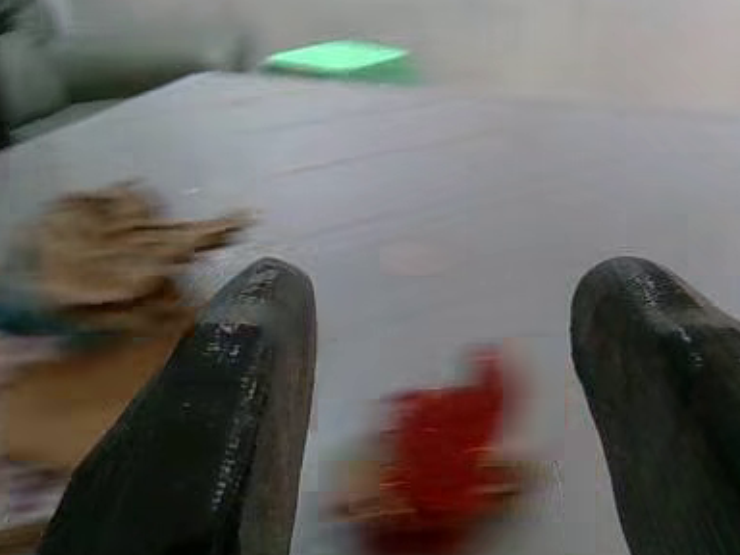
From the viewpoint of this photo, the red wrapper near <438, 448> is 22.0cm away.
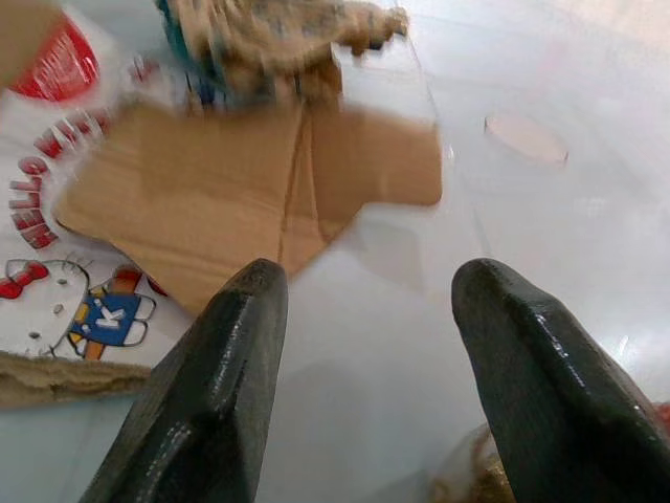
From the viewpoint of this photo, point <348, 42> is 16.7cm away.
